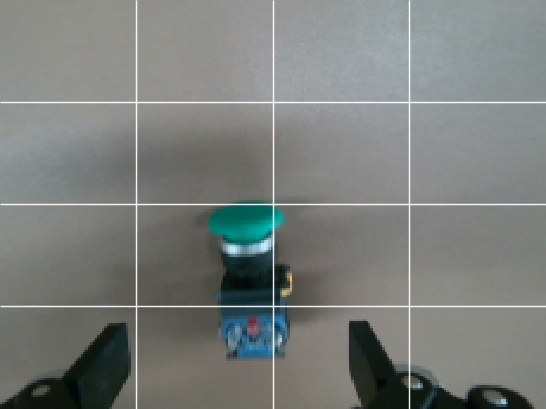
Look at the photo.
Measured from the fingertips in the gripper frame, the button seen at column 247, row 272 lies 3 mm right, 16 mm up and 29 mm forward.
